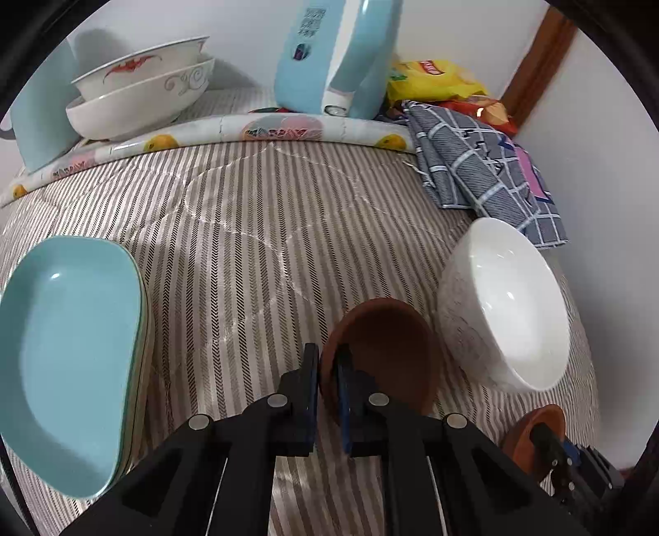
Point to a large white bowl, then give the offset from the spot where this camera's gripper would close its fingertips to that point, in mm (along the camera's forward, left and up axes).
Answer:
(506, 305), offset (31, -143, 20)

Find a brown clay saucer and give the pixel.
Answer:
(387,346)

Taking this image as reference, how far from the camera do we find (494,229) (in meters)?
0.148

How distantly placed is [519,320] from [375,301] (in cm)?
13.7

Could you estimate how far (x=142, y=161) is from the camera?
0.582 ft

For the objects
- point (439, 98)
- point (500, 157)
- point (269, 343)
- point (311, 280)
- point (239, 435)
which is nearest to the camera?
point (239, 435)

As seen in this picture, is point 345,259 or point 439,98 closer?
point 345,259

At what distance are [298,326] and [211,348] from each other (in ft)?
0.168

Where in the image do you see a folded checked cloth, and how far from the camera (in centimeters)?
(473,173), 18.9 centimeters

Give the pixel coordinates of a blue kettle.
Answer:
(329, 57)

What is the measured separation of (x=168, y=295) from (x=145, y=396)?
0.214 feet

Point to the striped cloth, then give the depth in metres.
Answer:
(246, 247), 0.160 metres

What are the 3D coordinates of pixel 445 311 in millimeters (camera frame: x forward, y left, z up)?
(138, -71, -15)

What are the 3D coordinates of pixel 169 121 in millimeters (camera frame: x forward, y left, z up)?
(190, 169, 178)

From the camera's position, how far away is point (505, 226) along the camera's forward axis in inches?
5.87

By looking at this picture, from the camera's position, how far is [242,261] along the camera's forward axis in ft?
0.508

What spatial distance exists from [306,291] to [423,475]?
12.4 cm

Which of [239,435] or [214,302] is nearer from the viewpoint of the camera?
[239,435]

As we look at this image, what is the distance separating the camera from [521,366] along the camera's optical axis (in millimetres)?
139

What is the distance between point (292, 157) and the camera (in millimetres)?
214

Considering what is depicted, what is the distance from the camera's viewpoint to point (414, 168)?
0.796 ft

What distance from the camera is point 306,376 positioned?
90 mm

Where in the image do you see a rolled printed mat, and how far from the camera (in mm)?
[263, 128], 201 mm
